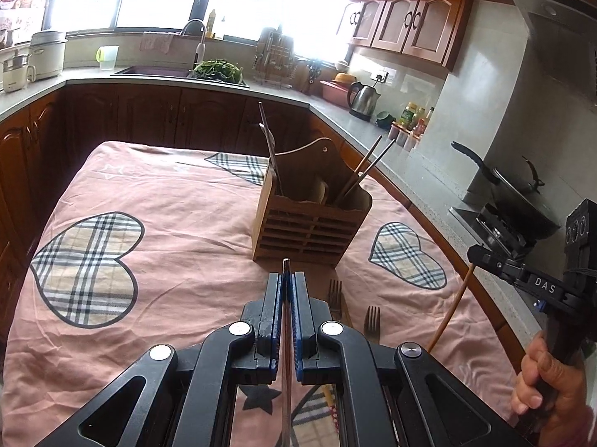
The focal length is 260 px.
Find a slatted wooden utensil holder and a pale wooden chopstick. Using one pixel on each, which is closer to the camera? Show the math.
Slatted wooden utensil holder: at (308, 228), depth ≈ 35.6 cm
Pale wooden chopstick: at (453, 308), depth ≈ 19.4 cm
Depths: 19.4 < 35.6
Closer to the camera: pale wooden chopstick
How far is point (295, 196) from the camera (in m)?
0.38
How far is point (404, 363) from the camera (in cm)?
5.7
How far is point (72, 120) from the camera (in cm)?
99.3
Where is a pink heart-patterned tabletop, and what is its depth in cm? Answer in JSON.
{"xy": [179, 274], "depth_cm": 30.9}
